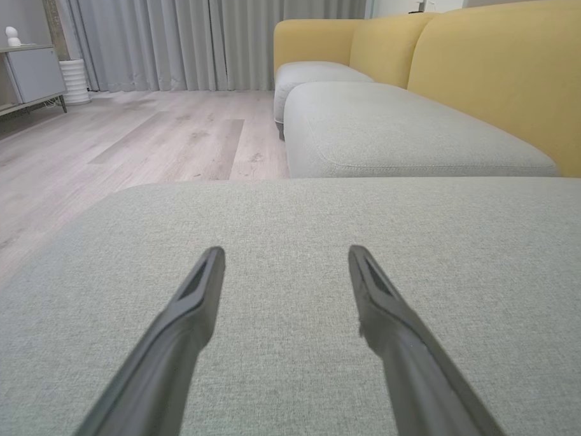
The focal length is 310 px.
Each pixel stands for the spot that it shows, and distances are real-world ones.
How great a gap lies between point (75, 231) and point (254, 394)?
304 millimetres

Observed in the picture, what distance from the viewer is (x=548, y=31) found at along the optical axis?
773 mm

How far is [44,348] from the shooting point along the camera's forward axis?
0.21 m

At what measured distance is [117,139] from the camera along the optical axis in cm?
188.6

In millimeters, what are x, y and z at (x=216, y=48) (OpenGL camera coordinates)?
(-780, 1791, -3332)

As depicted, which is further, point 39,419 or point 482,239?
point 482,239

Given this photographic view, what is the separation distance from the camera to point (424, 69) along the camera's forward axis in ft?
4.67

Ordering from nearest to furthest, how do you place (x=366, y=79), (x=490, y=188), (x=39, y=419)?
(x=39, y=419) → (x=490, y=188) → (x=366, y=79)

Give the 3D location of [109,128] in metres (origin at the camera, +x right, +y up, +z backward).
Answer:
(-1.218, 0.602, -2.085)

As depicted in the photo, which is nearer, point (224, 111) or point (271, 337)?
point (271, 337)

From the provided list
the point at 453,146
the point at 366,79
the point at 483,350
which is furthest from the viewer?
the point at 366,79

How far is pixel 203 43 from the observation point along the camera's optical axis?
129.85 inches

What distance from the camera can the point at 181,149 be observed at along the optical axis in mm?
1720

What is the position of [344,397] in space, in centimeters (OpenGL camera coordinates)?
(3.3, -10.8, -18.1)

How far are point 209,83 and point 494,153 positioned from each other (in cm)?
339.4

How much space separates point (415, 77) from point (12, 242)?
1.76 meters

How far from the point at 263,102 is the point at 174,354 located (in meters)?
3.05

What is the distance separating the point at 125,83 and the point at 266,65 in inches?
60.95

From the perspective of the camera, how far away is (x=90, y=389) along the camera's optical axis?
0.18m

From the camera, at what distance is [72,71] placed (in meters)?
2.60

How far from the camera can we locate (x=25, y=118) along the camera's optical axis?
7.664ft

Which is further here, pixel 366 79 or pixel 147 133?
pixel 147 133

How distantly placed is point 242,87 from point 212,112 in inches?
45.55
